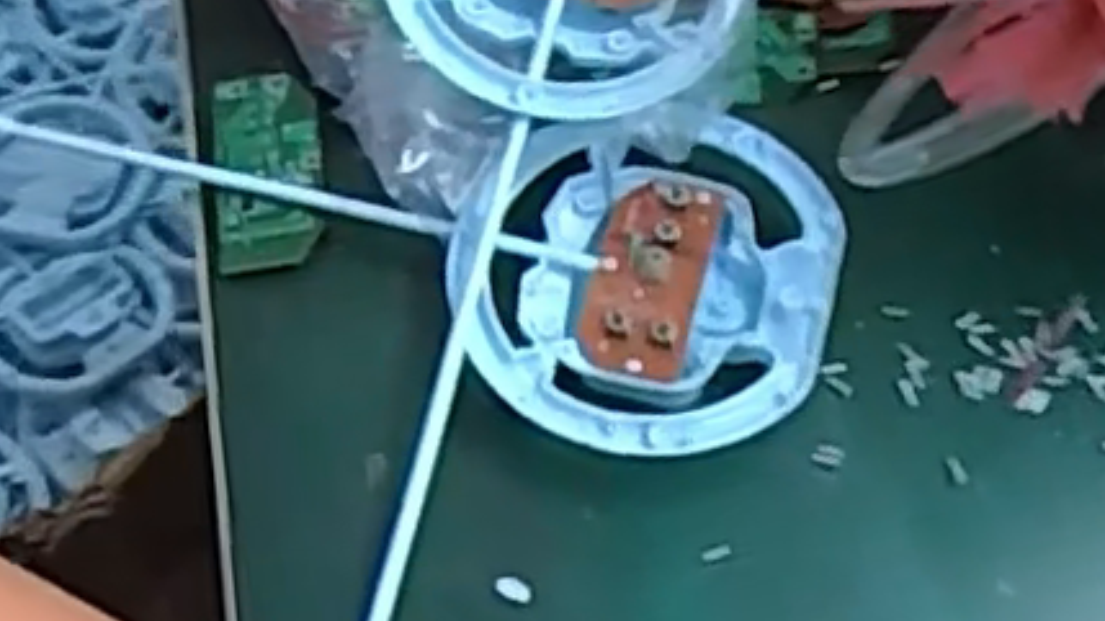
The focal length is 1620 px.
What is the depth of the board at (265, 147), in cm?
46.4
